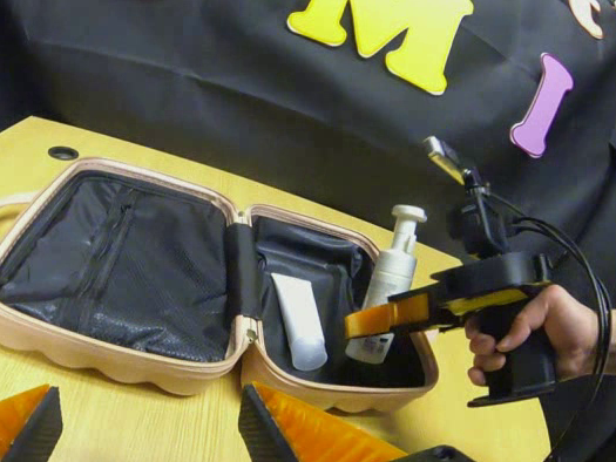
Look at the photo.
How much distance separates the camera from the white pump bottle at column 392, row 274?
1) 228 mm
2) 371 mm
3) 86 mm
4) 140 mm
2)

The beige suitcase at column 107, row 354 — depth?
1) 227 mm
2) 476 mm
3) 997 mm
1)

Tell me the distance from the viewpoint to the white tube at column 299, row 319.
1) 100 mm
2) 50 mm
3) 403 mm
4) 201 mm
3)

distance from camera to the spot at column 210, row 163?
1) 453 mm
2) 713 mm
2)

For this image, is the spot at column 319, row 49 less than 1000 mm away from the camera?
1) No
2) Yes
2)

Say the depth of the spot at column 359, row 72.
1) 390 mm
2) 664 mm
2)

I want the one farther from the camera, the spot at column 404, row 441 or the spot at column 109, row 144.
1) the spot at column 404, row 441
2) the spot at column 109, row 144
2)

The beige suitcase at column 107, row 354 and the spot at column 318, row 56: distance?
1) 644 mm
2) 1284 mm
1)

